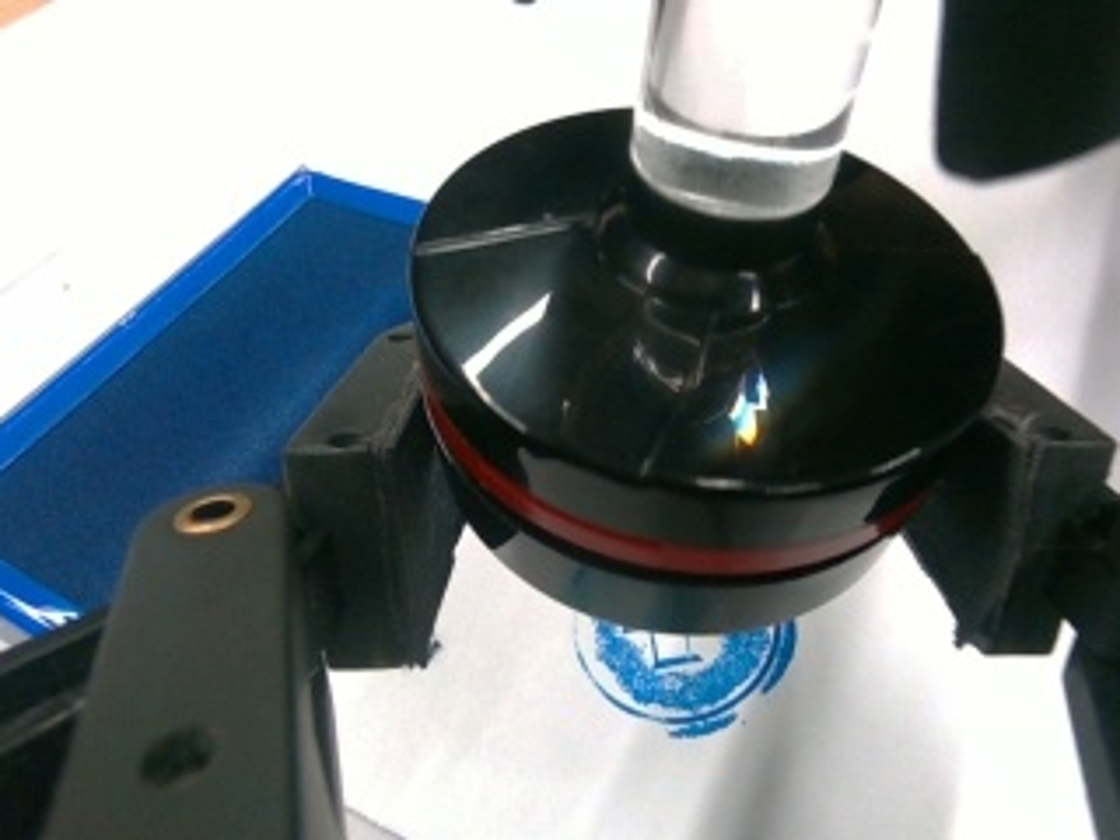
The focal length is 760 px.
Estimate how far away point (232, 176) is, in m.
0.254
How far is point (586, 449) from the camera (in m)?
0.061
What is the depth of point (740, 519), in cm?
6.1
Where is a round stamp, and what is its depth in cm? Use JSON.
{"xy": [677, 680], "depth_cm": 14.0}
